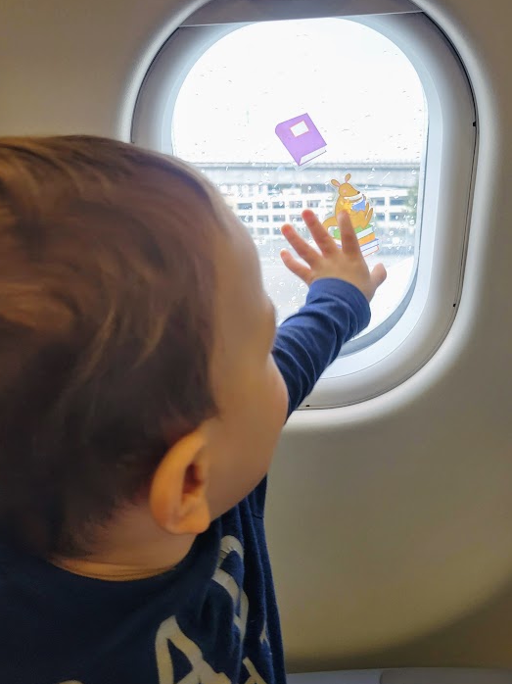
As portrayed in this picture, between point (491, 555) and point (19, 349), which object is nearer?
point (19, 349)

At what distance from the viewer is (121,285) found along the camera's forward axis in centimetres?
39

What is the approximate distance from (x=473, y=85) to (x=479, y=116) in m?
0.04

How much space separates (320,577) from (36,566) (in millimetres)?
563

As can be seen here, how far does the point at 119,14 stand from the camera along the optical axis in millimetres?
713

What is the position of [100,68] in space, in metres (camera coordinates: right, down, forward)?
(-0.17, -0.30, 0.73)

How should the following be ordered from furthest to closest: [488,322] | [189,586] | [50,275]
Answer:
[488,322] → [189,586] → [50,275]

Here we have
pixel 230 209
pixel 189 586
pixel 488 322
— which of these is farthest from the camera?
pixel 488 322

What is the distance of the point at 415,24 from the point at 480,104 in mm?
117

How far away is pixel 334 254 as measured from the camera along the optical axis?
30.7 inches

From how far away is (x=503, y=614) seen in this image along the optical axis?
100 centimetres

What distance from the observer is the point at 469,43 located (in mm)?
717

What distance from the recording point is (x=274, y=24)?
81 cm

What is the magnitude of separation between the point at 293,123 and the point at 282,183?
0.08 metres

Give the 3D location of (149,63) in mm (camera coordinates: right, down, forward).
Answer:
(-122, -319, 759)

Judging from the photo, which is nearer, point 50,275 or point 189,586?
point 50,275

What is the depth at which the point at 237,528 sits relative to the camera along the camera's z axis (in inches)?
25.8

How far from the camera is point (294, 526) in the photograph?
0.95m

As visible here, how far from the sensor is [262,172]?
2.98 feet

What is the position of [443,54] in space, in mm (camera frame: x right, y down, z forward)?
(218, -333, 763)

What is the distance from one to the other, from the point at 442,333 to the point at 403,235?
15 centimetres

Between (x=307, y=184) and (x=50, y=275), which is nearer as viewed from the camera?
(x=50, y=275)

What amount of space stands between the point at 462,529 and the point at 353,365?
27 cm
